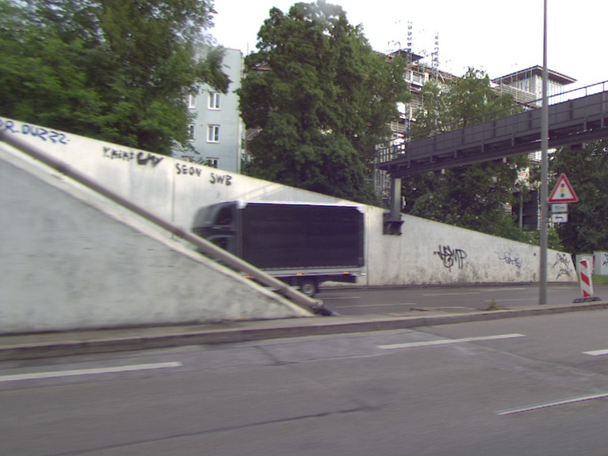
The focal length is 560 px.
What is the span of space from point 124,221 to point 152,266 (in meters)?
0.82

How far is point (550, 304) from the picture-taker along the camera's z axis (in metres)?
12.8

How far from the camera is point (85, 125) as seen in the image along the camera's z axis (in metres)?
24.6

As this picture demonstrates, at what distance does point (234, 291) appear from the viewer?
10283mm

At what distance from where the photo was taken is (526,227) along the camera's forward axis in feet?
107

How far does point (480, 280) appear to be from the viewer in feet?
94.7

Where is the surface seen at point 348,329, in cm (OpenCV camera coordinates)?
(80, 170, 980)

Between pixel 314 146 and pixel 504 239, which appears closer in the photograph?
pixel 314 146

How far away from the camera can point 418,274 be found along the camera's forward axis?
91.9ft

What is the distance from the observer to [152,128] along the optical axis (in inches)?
973

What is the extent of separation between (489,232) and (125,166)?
1894 centimetres

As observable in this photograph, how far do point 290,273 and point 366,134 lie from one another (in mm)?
15543

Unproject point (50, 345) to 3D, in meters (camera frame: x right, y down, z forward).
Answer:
(-3.34, 1.51, 7.91)

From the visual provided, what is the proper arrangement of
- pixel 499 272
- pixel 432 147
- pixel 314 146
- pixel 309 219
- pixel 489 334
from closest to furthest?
pixel 489 334 → pixel 309 219 → pixel 432 147 → pixel 314 146 → pixel 499 272

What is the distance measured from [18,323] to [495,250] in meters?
26.4

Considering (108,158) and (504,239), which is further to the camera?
(504,239)

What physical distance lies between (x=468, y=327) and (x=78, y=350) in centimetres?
630

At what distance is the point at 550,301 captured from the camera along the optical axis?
1327cm

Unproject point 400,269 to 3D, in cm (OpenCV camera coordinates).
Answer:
(483, 199, 2759)

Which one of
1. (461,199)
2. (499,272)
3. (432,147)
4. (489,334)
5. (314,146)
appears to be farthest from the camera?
(461,199)

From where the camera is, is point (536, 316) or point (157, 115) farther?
point (157, 115)

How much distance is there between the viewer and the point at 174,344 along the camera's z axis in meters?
8.48

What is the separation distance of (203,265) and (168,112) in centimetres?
1593
